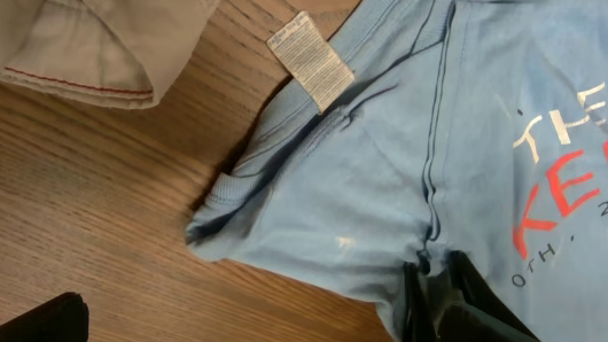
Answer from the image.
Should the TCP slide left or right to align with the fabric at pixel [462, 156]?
Right.

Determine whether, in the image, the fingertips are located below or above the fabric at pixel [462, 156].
Below.

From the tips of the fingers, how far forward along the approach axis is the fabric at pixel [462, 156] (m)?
About 0.155 m.

